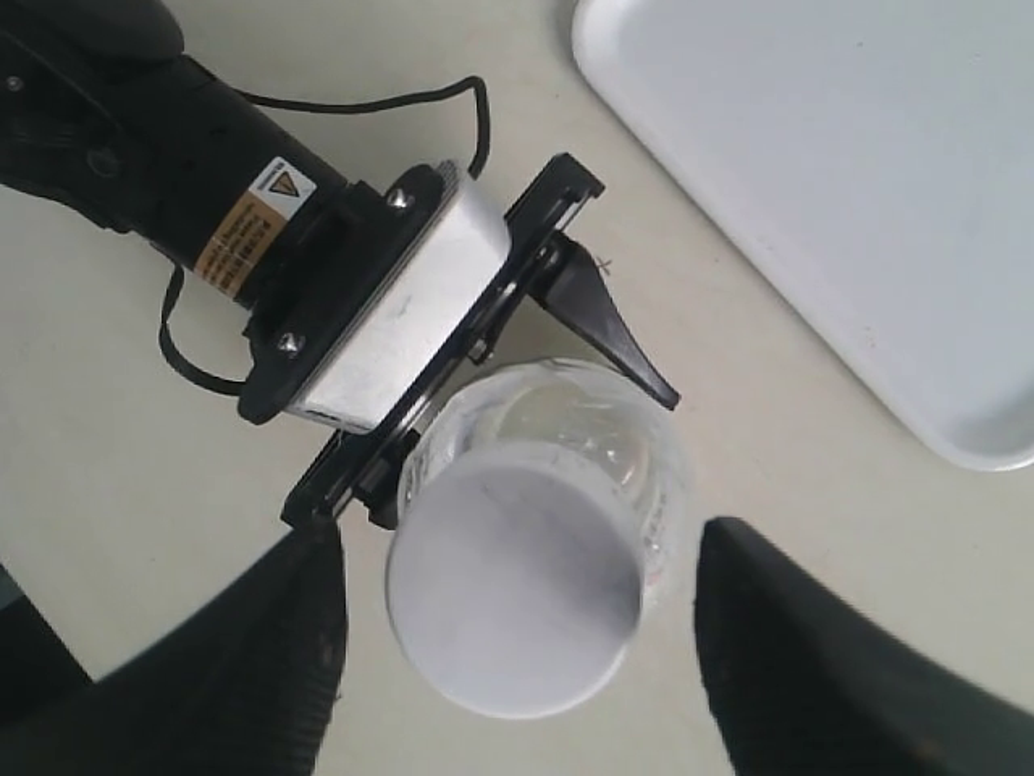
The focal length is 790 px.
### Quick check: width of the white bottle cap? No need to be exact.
0.04 m

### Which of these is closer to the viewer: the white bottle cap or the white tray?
The white bottle cap

